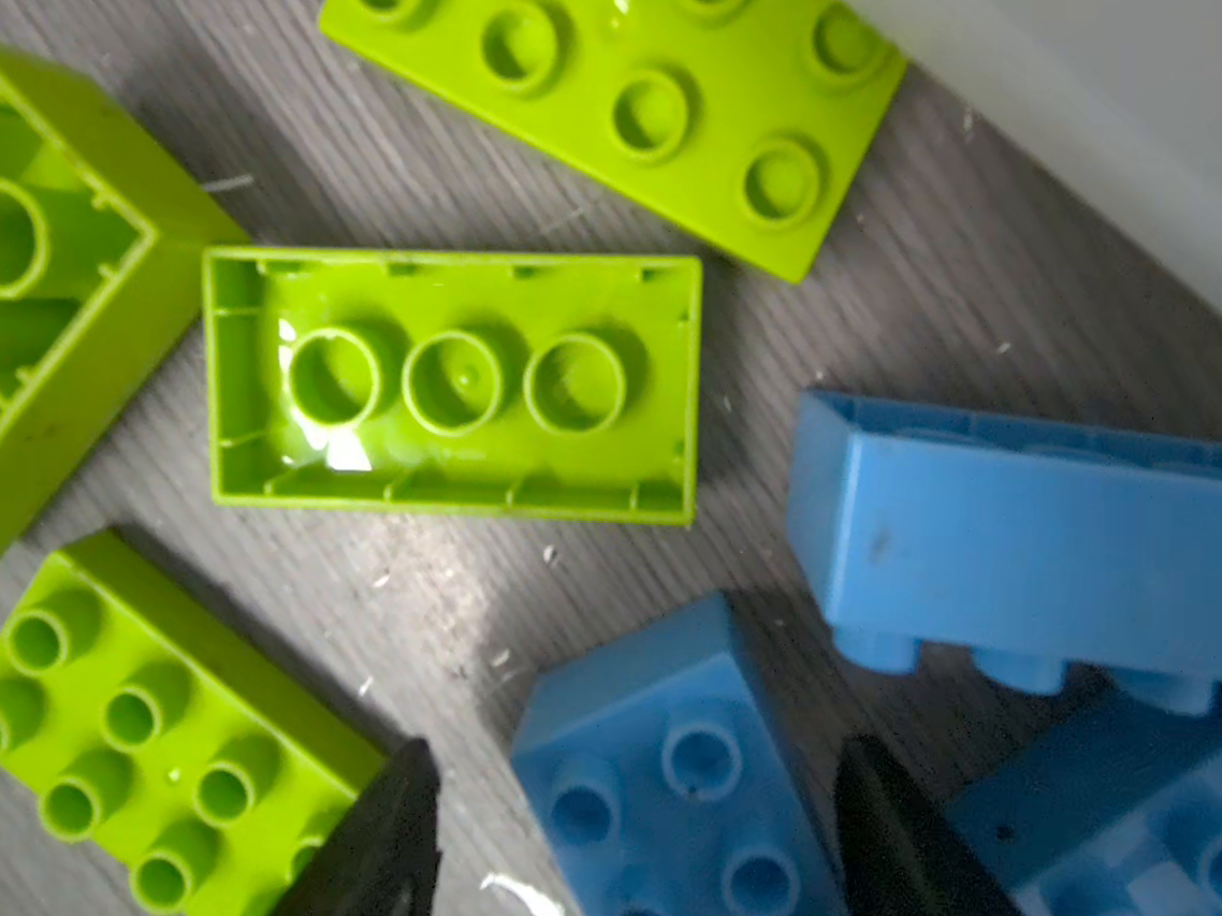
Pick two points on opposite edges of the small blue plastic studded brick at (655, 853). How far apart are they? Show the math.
Real size: about 3.1 cm
Endpoints: (570, 889), (802, 791)
Apparent size = sqrt((802 - 570)^2 + (889 - 791)^2) = 252 px
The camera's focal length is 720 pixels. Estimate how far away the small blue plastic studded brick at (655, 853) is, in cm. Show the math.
Distance = focal length * real size / apparent size = 720 * 3.1 / 252 = 8.9 cm
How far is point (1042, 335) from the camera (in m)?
0.10
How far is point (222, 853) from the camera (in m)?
0.10
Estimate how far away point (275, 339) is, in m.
0.10
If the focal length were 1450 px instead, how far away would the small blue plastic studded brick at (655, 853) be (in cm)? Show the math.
Distance = focal length * real size / apparent size = 1450 * 3.1 / 252 = 17.8 cm
